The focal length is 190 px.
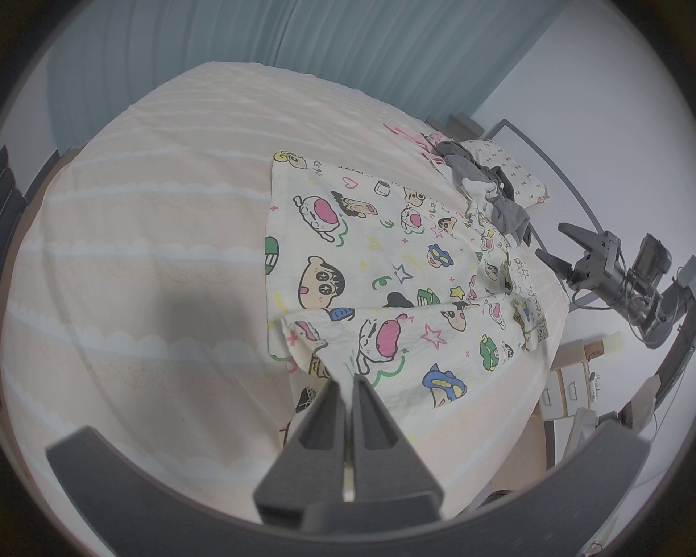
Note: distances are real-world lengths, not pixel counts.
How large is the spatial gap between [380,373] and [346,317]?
0.04 metres

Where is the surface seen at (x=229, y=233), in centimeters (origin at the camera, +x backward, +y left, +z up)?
(-14.5, 10.2, 3.9)

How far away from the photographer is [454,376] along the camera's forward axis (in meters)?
0.13

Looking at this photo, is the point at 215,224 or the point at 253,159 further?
the point at 253,159

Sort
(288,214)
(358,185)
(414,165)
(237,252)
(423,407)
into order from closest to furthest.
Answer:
(423,407) → (237,252) → (288,214) → (358,185) → (414,165)

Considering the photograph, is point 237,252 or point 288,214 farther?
point 288,214

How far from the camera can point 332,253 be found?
171mm

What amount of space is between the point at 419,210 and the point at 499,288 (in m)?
0.21

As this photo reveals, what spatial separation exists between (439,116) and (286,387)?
2134 millimetres

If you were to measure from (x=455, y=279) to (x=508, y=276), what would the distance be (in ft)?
0.69

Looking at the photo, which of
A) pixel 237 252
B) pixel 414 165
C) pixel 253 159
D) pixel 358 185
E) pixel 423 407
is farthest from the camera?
pixel 414 165

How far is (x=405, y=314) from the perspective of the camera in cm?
14.5

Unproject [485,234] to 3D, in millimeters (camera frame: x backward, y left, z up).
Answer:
(-362, -316, 99)

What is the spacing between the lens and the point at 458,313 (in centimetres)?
17.3

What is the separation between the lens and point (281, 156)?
7.20 inches

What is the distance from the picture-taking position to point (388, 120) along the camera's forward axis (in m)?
0.57

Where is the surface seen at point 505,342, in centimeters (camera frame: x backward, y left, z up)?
(-19.6, -21.1, -8.5)

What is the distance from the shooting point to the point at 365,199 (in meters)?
0.24

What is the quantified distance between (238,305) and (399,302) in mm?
135

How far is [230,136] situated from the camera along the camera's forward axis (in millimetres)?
203

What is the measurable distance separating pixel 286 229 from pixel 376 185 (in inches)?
6.48

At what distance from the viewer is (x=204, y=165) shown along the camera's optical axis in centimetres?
16.5
